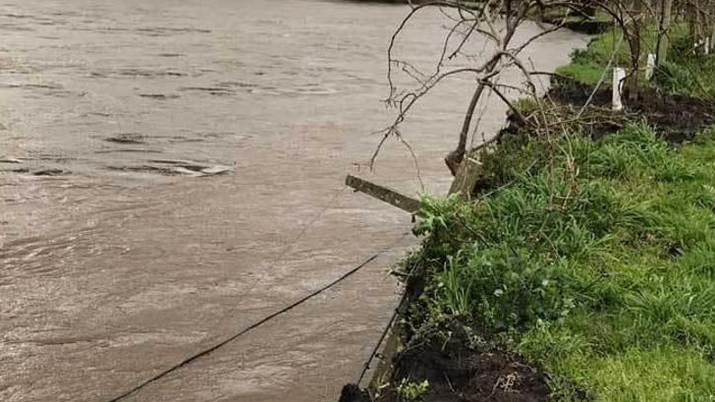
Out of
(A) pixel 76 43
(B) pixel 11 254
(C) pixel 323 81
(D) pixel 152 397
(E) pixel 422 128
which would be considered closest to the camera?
(D) pixel 152 397

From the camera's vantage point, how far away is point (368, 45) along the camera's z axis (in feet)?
86.9

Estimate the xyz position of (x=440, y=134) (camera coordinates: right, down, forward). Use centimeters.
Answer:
(116, -93, 1207)

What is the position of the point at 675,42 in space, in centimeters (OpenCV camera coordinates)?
(542, -270, 1475)

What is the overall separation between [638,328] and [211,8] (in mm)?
45714

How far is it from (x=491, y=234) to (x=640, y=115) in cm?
452

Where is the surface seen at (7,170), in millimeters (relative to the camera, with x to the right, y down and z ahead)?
(-3643, -317, 9049)

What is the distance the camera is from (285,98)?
48.2 ft

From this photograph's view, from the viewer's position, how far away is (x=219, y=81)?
1663cm

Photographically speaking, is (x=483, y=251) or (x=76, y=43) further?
(x=76, y=43)

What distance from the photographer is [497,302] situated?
4.43m

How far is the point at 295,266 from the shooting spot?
259 inches

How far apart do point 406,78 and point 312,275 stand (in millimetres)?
12630

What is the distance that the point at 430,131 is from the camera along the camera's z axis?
12.3m

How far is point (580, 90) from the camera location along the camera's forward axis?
37.0 feet

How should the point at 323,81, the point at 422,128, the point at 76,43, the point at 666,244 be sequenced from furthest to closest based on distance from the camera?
1. the point at 76,43
2. the point at 323,81
3. the point at 422,128
4. the point at 666,244

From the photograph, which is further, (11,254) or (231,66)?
(231,66)

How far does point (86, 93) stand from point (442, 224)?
10.6 m

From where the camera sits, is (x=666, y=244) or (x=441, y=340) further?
(x=666, y=244)

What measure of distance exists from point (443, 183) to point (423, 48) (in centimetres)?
1631

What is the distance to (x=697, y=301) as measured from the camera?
4470 millimetres

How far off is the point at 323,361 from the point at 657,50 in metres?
8.17

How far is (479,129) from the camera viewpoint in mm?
12393
